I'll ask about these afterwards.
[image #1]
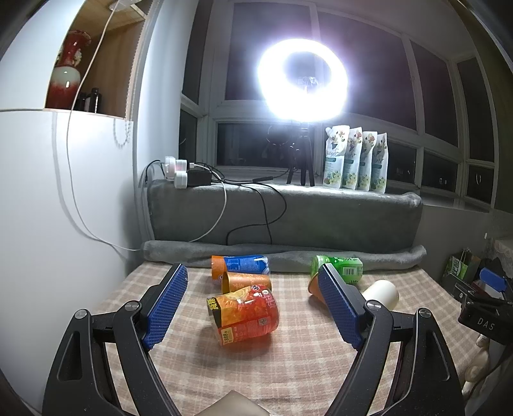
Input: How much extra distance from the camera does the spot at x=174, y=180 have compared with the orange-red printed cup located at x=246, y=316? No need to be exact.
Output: approx. 26 centimeters
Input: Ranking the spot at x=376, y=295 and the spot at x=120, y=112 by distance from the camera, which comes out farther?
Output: the spot at x=120, y=112
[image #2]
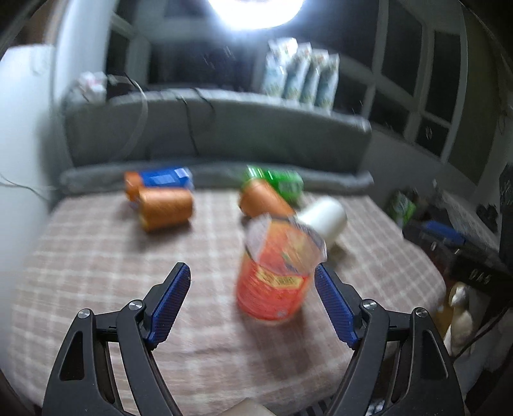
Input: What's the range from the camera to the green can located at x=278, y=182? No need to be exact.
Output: approx. 39 centimeters
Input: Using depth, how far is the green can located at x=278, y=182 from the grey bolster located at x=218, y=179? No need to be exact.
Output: approx. 13 centimeters
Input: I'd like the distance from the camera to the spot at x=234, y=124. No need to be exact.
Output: approx. 40 centimeters
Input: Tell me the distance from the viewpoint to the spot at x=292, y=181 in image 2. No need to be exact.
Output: approx. 40 centimeters
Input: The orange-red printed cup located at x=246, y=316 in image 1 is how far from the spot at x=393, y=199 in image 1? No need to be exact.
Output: approx. 50 centimeters
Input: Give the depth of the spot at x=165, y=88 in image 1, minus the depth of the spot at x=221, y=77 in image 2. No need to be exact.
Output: -41 centimeters
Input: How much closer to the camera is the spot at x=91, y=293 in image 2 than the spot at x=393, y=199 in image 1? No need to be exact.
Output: 29 centimeters
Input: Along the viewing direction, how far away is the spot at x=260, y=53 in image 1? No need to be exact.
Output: approx. 102 centimeters
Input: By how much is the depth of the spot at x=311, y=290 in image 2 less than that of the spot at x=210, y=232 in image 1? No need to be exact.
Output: 27 centimeters
